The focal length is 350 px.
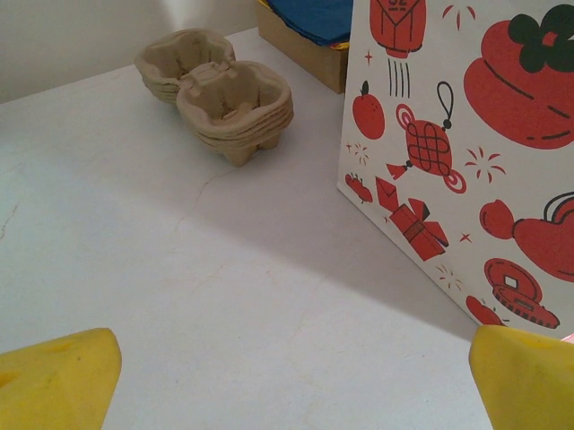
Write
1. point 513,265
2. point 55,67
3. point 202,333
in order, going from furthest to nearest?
1. point 55,67
2. point 202,333
3. point 513,265

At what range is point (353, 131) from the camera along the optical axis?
0.925ft

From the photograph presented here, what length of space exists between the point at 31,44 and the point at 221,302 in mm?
480

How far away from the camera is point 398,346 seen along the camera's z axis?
265mm

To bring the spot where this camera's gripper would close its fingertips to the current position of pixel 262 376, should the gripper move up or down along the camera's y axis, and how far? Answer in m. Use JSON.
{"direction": "down", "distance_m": 0.085}

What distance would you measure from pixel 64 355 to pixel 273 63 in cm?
50.0

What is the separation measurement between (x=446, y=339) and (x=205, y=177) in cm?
27.6

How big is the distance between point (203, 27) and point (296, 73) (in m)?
0.20

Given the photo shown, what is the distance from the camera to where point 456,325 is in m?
0.27

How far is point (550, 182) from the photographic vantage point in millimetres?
160

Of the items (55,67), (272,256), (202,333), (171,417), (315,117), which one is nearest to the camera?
(171,417)

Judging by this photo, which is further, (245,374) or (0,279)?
(0,279)

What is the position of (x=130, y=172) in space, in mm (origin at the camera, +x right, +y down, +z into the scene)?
(-178, -48, 398)

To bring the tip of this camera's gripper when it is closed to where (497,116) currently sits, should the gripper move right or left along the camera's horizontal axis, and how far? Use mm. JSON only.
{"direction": "right", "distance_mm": 98}

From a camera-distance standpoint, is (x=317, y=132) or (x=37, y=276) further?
(x=317, y=132)

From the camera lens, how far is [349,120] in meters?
0.28

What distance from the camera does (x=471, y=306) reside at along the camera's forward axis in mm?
264

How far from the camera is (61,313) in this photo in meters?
0.30

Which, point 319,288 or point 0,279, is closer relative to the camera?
point 319,288

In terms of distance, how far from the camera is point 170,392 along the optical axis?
0.26 meters

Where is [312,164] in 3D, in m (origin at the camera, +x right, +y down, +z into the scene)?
(0.027, -0.055, 0.384)

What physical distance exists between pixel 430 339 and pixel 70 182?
401mm

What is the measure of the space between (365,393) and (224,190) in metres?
0.23

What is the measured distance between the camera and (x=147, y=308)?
0.980 ft

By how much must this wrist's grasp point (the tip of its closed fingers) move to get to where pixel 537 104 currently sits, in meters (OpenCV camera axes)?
(0.104, -0.082, 0.054)

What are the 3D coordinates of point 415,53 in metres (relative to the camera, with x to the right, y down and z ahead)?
(0.069, -0.087, 0.190)

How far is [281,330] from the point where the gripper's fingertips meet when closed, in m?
0.20
